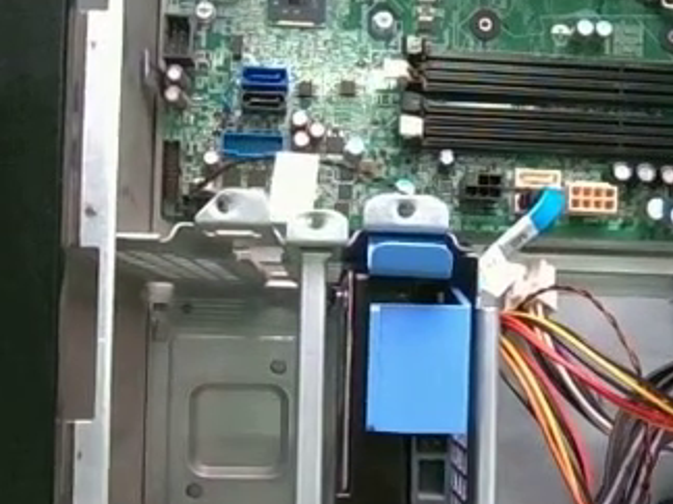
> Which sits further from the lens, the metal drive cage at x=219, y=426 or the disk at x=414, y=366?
the metal drive cage
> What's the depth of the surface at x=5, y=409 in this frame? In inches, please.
5.8 inches
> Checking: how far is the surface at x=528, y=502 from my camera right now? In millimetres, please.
313 millimetres
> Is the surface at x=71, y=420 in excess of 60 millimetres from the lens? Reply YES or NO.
YES
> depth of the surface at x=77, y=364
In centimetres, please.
15.4 centimetres
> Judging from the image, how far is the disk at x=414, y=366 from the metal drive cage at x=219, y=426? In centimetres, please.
16.9 centimetres
